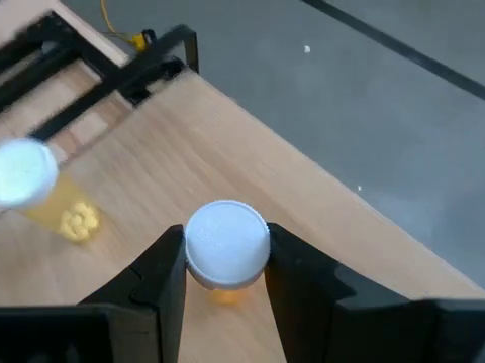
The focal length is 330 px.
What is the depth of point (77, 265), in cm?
16.2
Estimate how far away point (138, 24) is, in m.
1.668
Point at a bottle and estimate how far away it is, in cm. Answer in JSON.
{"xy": [23, 185], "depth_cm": 11.4}
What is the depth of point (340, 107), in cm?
137.3
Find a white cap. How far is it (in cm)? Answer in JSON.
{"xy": [225, 231], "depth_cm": 10.0}
